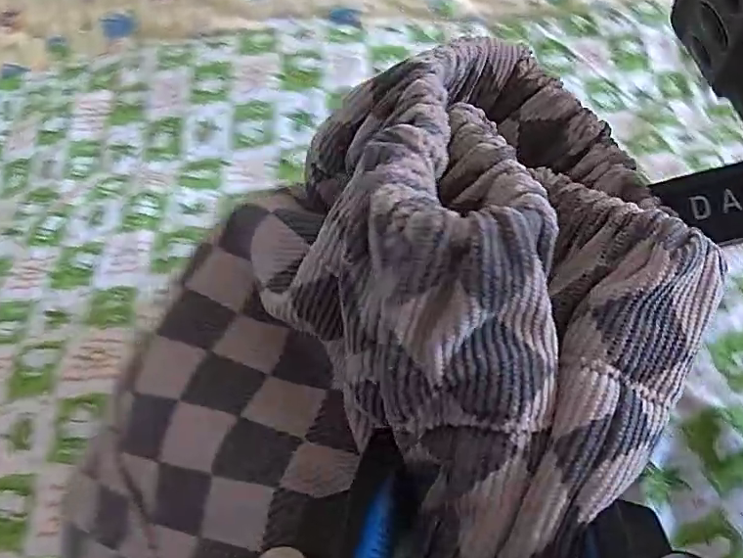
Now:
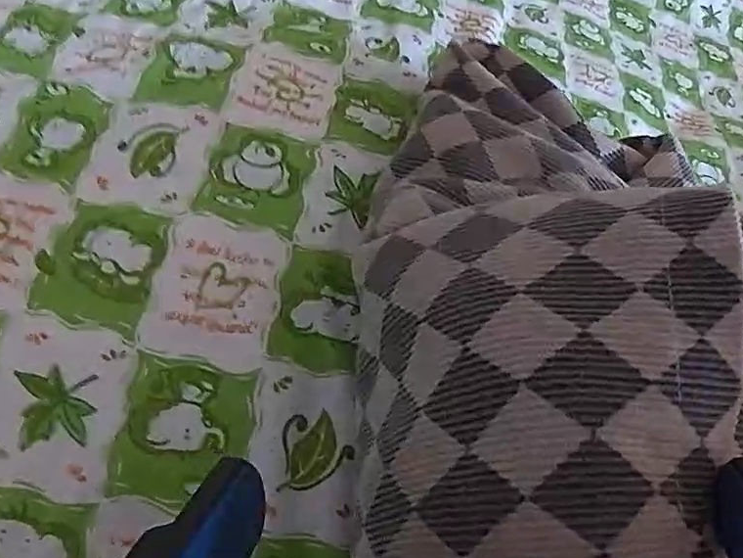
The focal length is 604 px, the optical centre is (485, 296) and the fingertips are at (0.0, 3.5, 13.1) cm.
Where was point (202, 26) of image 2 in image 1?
[43, 333]
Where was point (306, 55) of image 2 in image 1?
[108, 327]
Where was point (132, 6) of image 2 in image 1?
out of view
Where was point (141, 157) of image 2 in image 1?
[14, 440]
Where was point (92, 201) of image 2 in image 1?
out of view
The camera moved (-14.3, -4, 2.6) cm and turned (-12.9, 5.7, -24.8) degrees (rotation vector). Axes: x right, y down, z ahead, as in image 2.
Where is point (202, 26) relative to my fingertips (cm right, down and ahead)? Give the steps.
Match in image 1: (43, 333)
Lens distortion: too large to triangulate
Depth by eye ≈ 22.5 cm
Right of the camera ≈ -12.4 cm
Down from the camera ≈ -11.8 cm
Offset = (right, down, depth) - fingertips = (-12.4, -11.8, 22.5) - (0.0, 3.5, 13.1) = (-12.4, -15.3, 9.4) cm
Between the fingers? no
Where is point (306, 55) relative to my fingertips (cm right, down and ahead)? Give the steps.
Match in image 1: (108, 327)
Lens distortion: too large to triangulate
Depth by eye ≈ 24.1 cm
Right of the camera ≈ -7.8 cm
Down from the camera ≈ -10.5 cm
Offset = (right, down, depth) - fingertips = (-7.8, -10.5, 24.1) - (0.0, 3.5, 13.1) = (-7.8, -14.0, 11.0) cm
Between the fingers? no
